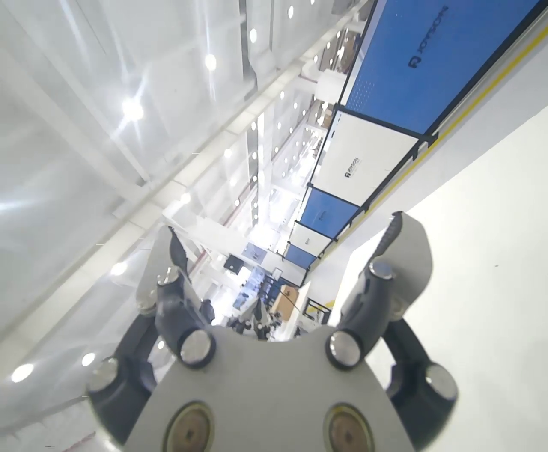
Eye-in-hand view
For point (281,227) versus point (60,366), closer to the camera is point (60,366).
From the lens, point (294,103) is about 18.3 feet away.
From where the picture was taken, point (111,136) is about 9.0 feet away.
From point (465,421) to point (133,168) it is 13.8 feet.
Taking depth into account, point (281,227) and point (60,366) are 18.0 feet apart.
